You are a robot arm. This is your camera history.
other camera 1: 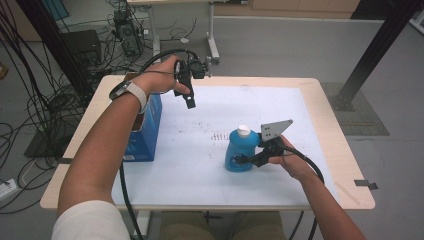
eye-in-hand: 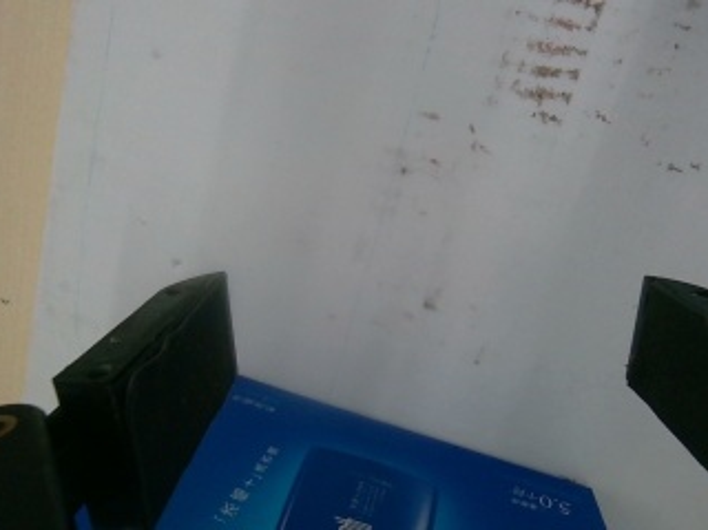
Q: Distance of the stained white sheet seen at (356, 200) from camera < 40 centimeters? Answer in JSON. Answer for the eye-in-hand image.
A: {"estimate": true}
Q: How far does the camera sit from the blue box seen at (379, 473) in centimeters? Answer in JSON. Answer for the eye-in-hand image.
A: {"estimate_cm": 23.4}
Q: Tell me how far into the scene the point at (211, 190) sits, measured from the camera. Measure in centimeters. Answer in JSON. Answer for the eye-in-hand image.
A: {"estimate_cm": 28.6}
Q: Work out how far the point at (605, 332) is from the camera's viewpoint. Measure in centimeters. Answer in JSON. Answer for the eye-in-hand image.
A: {"estimate_cm": 25.1}
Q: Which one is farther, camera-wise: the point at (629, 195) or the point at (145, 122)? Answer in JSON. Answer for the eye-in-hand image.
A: {"estimate": "point at (145, 122)"}
